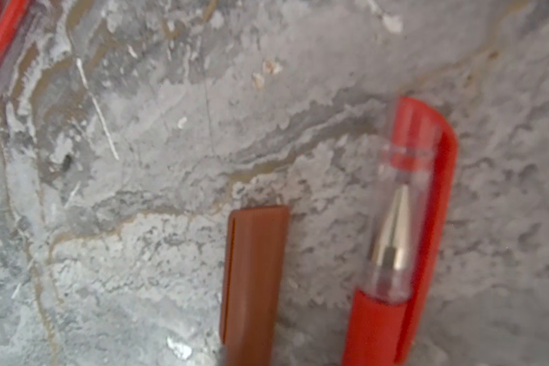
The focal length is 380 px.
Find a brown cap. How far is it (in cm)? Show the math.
Location: (252, 262)
Endpoints: (223, 295), (277, 302)
Span in pixels = sqrt((277 - 223)^2 + (302 - 295)^2) = 54 px
Real span: about 1.3 cm
Depth = focal length * real span / span in pixels = 380 * 1.3 / 54 = 9.1 cm
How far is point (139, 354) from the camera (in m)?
0.11
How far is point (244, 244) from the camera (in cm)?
8.7
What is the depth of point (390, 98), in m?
0.08
